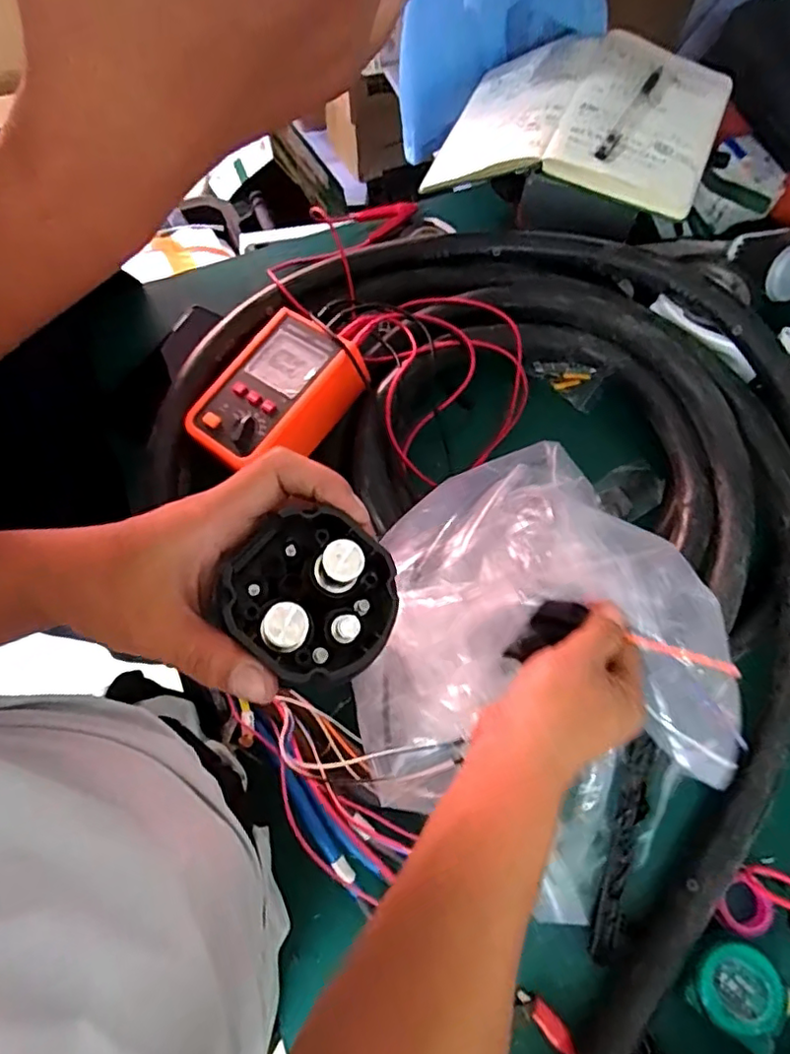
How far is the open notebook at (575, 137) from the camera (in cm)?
61.5
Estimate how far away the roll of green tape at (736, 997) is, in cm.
42.7
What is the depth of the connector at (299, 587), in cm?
24.7
